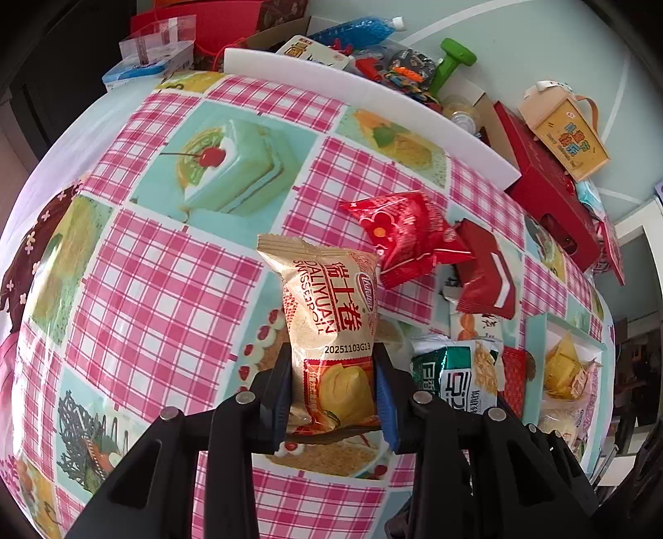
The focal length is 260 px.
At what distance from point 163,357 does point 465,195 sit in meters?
0.29

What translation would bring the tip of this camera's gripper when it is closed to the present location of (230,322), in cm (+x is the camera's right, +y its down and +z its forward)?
(-5.9, -1.3, 1.1)

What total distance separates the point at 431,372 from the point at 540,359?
15.8 centimetres

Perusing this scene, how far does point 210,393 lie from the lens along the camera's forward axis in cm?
12.6

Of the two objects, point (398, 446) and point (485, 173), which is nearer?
point (398, 446)

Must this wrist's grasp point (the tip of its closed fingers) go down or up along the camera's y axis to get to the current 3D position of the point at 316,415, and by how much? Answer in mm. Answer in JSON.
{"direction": "down", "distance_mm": 19}

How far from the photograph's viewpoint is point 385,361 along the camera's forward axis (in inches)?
4.00

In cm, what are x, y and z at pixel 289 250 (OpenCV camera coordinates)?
(-1.8, -1.5, 11.1)

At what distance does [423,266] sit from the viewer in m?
0.14

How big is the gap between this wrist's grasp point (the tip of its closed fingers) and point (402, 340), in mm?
64

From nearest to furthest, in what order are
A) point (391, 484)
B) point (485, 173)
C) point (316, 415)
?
point (316, 415) < point (391, 484) < point (485, 173)

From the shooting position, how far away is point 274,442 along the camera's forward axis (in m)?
0.07

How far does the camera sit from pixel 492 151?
0.771ft

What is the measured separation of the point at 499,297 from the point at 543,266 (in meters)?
0.17

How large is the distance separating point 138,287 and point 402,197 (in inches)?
6.92

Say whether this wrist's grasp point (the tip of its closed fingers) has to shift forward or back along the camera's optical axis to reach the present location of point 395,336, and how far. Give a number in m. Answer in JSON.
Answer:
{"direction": "forward", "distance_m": 0.038}

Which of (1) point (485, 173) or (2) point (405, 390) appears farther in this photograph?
(1) point (485, 173)

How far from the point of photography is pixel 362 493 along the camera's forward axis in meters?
0.13

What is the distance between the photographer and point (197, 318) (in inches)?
5.39

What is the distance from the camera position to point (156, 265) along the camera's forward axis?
13.8cm

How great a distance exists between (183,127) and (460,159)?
11.76 inches

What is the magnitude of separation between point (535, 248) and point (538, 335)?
12.2 cm

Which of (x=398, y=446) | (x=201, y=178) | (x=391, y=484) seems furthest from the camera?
(x=201, y=178)

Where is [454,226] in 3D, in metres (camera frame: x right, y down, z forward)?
(0.104, -0.049, 0.191)

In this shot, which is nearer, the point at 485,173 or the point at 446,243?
the point at 446,243

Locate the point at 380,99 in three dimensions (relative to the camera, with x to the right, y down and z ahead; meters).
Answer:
(0.055, -0.204, 0.222)

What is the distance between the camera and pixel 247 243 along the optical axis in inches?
6.25
